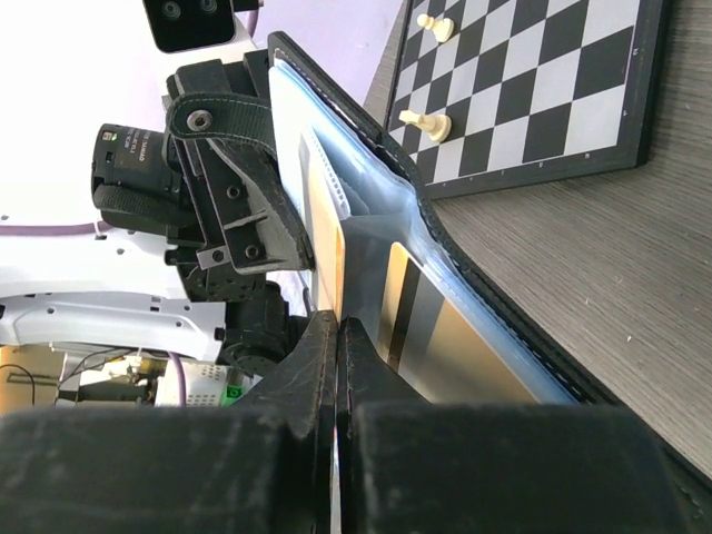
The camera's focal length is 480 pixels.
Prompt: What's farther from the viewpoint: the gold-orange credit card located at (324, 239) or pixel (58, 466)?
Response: gold-orange credit card located at (324, 239)

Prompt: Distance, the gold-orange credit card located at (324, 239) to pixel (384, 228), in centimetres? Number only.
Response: 3.0

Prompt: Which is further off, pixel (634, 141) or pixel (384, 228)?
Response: pixel (634, 141)

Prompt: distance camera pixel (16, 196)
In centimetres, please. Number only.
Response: 65.9

